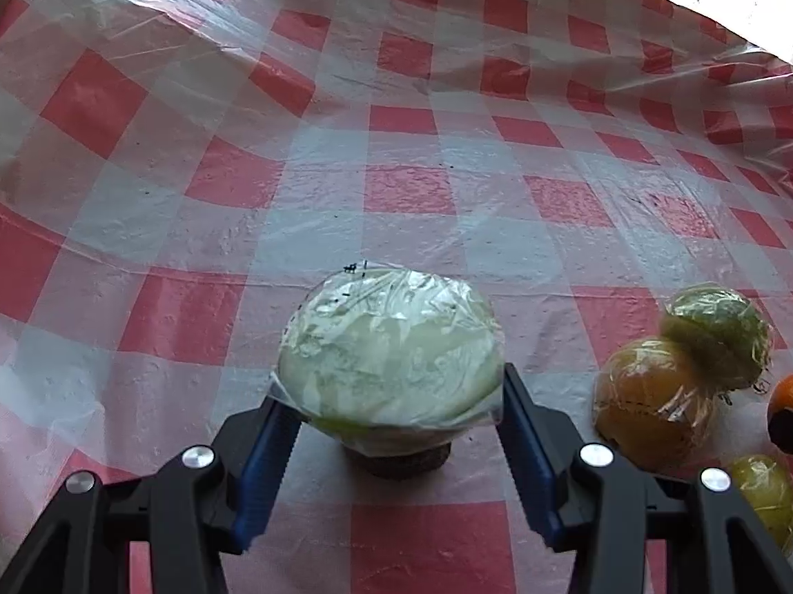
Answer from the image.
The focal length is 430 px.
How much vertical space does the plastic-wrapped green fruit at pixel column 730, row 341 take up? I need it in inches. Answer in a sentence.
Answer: It's 2.2 inches tall.
